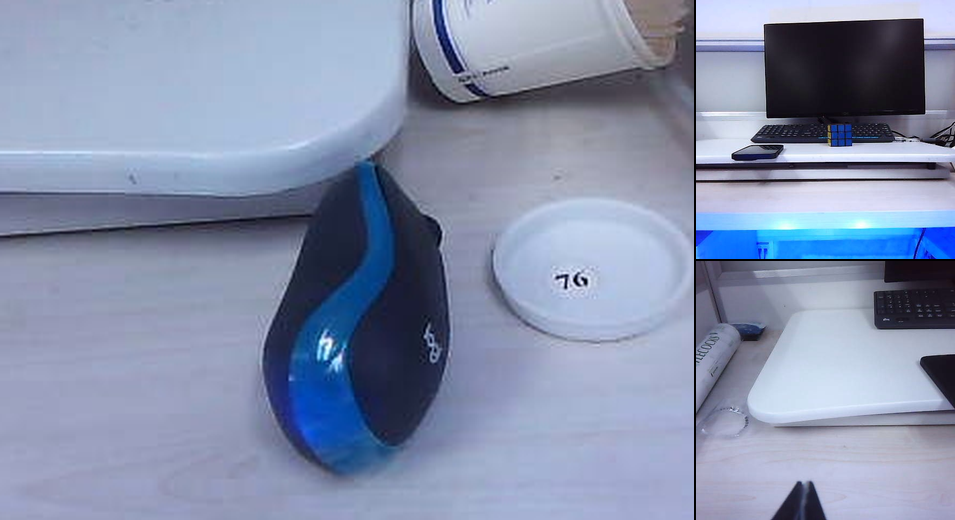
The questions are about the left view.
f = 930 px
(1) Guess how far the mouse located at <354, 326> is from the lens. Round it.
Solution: 0.24 m
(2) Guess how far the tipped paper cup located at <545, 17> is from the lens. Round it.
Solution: 0.36 m
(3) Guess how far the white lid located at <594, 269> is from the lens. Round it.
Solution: 0.32 m
